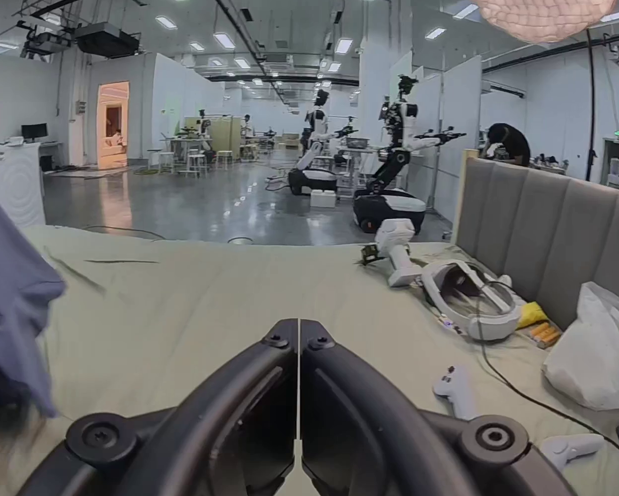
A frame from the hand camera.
1. Is pixel column 447, row 282 more in the foreground than pixel column 150, row 139?
yes
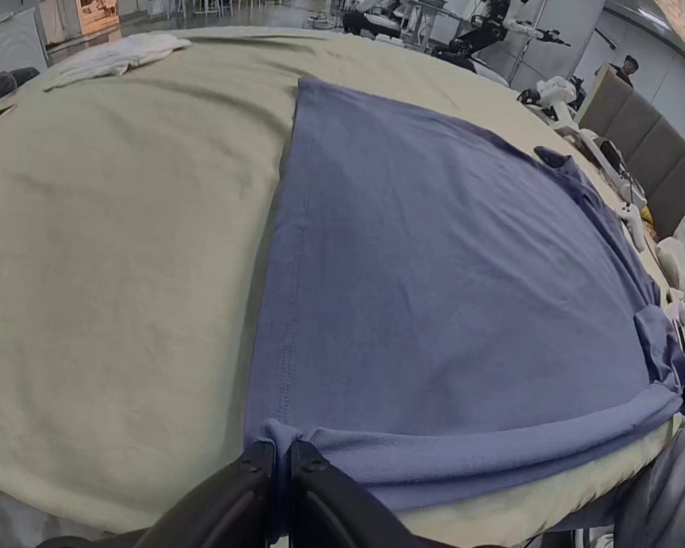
2. Is pixel column 467, row 289 more in the foreground than pixel column 293, row 308?
no
